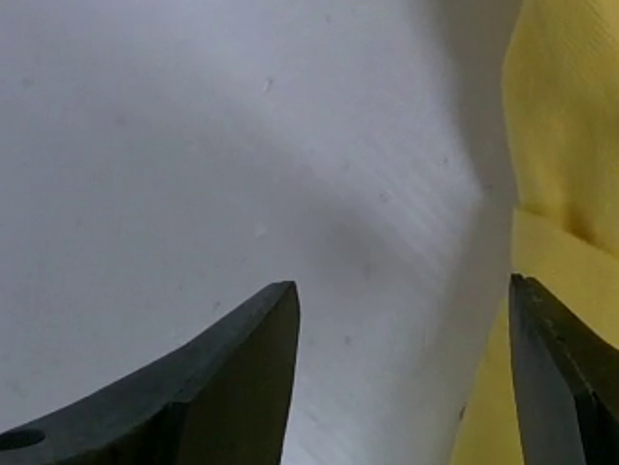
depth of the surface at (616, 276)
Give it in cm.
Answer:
Depth: 15.8 cm.
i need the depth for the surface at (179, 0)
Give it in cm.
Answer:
The surface at (179, 0) sits about 20.0 cm away.
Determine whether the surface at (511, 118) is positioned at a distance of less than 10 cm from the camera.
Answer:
no
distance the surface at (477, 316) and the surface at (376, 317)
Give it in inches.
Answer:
Somewhere around 1.1 in.
